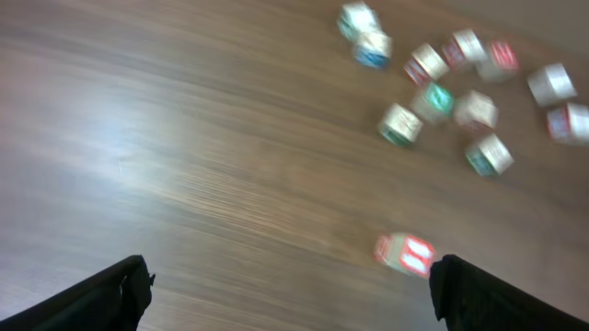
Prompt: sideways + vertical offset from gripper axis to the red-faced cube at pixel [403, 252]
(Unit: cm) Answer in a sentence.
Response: The alignment correction needed for the red-faced cube at pixel [403, 252] in gripper coordinates is 10.5 cm right and 13.1 cm down.

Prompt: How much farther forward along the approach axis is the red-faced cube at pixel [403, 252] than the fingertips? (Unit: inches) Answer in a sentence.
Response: Along the gripper's pointing direction, the red-faced cube at pixel [403, 252] lies ahead of the fingertips by 6.0 in.

